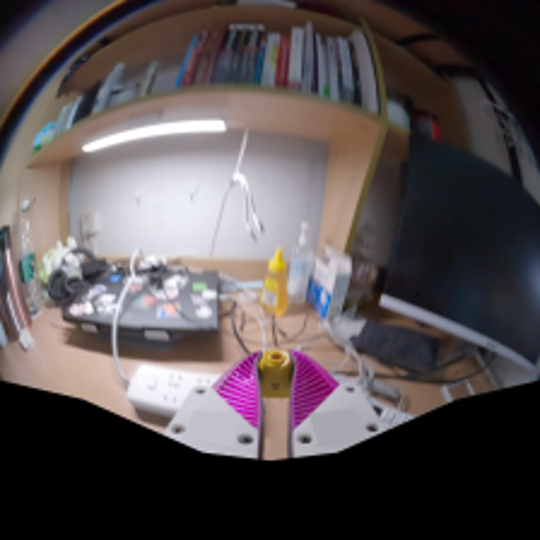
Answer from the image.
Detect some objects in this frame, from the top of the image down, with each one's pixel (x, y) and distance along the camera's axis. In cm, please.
1. clear plastic bottle: [302, 256], 51.0 cm
2. yellow glue bottle: [273, 295], 46.7 cm
3. black pouch: [411, 350], 31.3 cm
4. white power strip: [160, 391], 21.6 cm

